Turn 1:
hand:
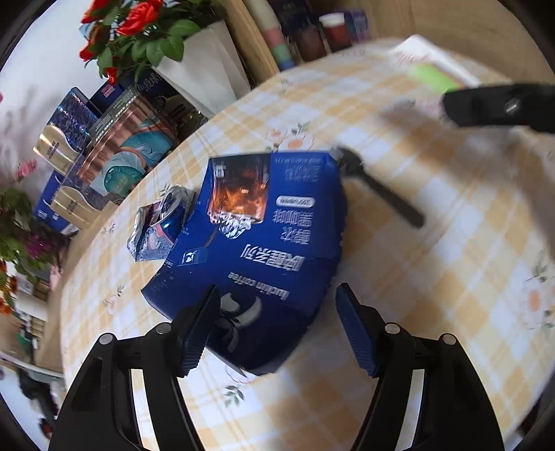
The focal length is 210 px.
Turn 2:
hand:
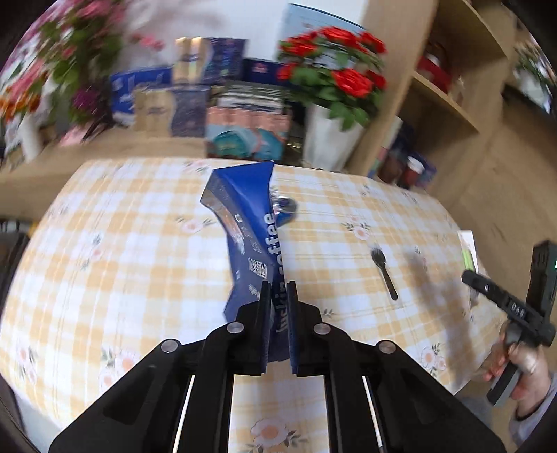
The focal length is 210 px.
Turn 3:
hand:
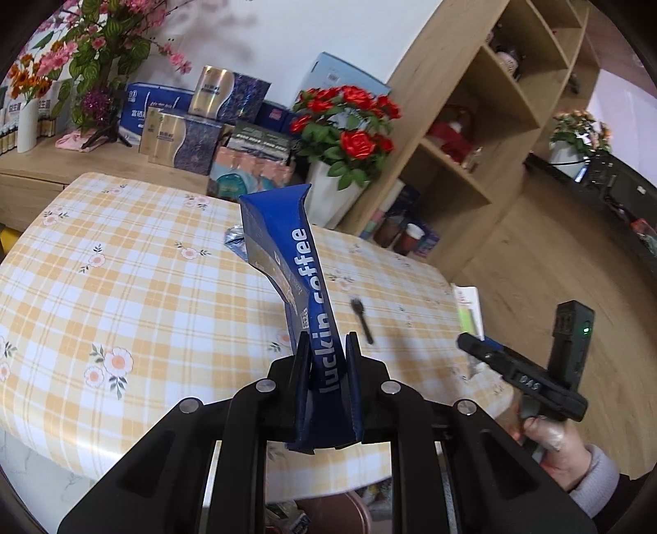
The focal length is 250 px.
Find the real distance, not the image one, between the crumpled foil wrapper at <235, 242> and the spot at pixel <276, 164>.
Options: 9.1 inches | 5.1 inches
9.1 inches
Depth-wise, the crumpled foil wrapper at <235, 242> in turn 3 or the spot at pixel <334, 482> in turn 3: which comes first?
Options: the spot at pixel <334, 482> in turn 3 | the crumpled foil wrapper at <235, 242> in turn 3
the spot at pixel <334, 482> in turn 3
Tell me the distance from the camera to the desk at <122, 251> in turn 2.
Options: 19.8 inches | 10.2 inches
10.2 inches
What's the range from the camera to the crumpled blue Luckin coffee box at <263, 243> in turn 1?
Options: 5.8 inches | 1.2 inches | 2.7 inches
5.8 inches
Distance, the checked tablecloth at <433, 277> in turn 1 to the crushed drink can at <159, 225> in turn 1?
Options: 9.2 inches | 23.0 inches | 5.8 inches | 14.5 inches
9.2 inches
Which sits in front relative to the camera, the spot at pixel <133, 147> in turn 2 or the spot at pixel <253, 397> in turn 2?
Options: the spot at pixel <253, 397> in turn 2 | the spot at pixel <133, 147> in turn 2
the spot at pixel <253, 397> in turn 2
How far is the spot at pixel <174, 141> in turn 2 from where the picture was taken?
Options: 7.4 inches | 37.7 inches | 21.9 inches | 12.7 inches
21.9 inches
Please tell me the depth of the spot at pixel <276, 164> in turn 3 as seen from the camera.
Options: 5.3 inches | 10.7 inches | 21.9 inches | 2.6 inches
21.9 inches
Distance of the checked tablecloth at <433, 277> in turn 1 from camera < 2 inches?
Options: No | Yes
No
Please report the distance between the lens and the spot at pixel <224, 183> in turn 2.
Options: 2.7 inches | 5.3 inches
5.3 inches
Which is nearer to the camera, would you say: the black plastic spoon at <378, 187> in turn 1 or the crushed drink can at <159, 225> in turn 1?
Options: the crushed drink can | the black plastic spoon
the black plastic spoon
